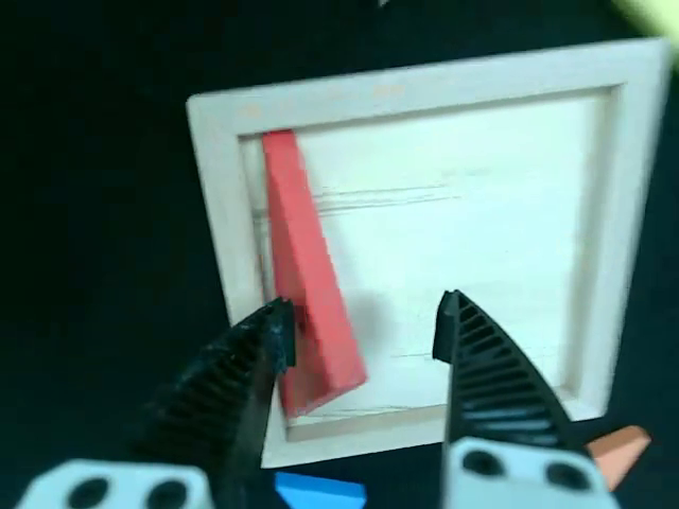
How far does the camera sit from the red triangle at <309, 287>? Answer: 12 cm.
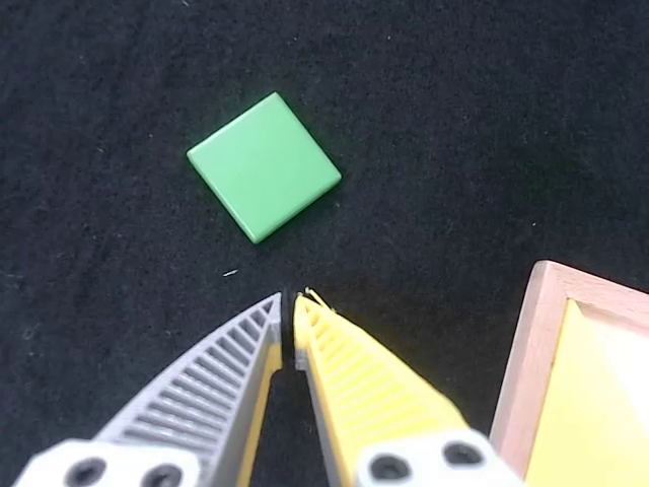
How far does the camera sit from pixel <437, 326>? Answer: 15 cm.
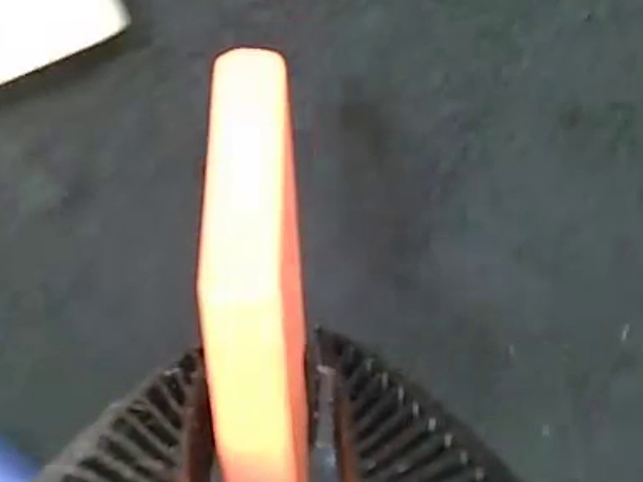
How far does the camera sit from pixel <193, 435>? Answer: 10 cm.
